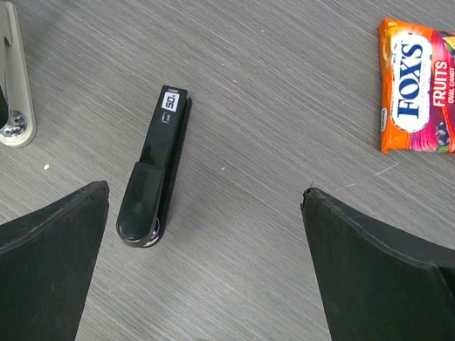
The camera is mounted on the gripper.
Relative to the jaws, the side-to-side position of the orange snack packet is 21.8 centimetres right.
The axial distance from the jaws to the orange snack packet is 18.8 centimetres.
The axial distance from the jaws to the black stapler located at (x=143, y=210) is 5.4 centimetres.
To line the gripper up with the black stapler, it needs to move 4.9 centimetres left.
